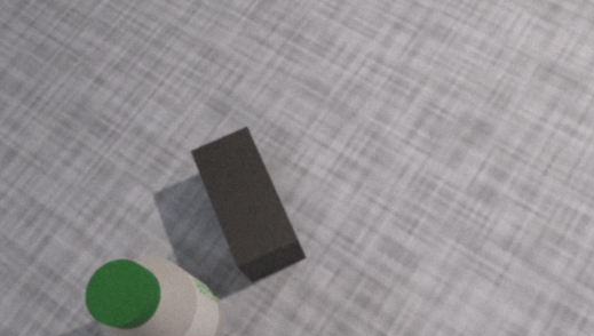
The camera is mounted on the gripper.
The block near <247, 206> is at a depth of 32 centimeters.
The camera is separated from the bottle near <155, 309> by 26 centimeters.
From where the picture was taken, the spot at <509, 274> is about 33 centimeters away.
Of the pair the spot at <435, 177> and the spot at <94, 44>, the one farther out is the spot at <94, 44>.
In this photo, of the spot at <303, 40> and the spot at <88, 303>, the more distant one is the spot at <303, 40>.
In camera coordinates, the spot at <572, 22> has a depth of 39 centimeters.
From the lens, the spot at <10, 6> is about 46 centimeters away.
